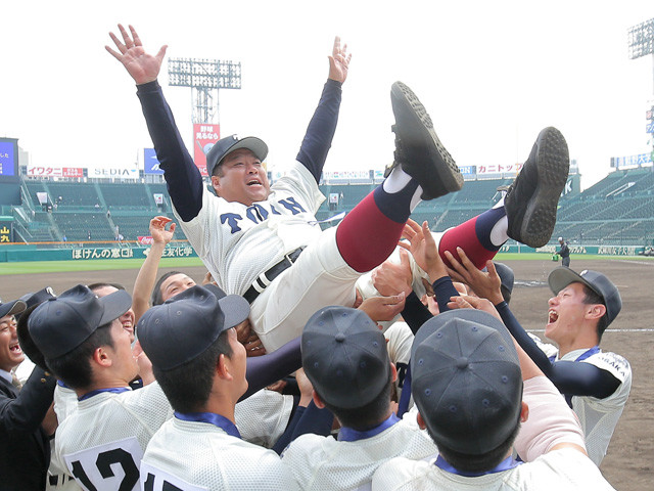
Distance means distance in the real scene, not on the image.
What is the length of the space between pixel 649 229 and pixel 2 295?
3813 centimetres

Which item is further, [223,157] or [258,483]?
[223,157]

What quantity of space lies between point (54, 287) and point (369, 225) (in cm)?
1720

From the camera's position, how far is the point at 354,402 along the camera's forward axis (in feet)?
5.26

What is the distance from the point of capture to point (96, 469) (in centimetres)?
201

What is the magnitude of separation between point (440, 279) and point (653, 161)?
53072 mm

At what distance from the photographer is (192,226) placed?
9.52 ft

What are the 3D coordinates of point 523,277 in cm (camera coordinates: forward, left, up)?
(1919, -665, -109)

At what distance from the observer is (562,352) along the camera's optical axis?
3.04 metres

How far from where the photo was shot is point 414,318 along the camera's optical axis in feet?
7.87

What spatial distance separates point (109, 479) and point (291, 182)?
6.55ft

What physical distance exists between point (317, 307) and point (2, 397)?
147 centimetres

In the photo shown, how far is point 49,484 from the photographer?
103 inches

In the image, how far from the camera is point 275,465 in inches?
62.6

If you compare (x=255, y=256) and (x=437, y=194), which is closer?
(x=437, y=194)

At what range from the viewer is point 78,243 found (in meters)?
38.5

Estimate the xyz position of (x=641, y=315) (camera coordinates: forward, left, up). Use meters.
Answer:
(10.75, -5.95, -1.33)

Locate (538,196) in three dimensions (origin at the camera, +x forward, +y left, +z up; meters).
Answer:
(2.24, -0.83, 0.19)

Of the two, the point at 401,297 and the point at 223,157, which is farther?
the point at 223,157

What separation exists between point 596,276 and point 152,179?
55512 mm

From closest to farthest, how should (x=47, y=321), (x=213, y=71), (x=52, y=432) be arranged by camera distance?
(x=47, y=321) → (x=52, y=432) → (x=213, y=71)

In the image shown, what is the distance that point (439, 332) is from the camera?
1.40 meters

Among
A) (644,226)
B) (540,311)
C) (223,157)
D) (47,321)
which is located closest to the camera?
(47,321)
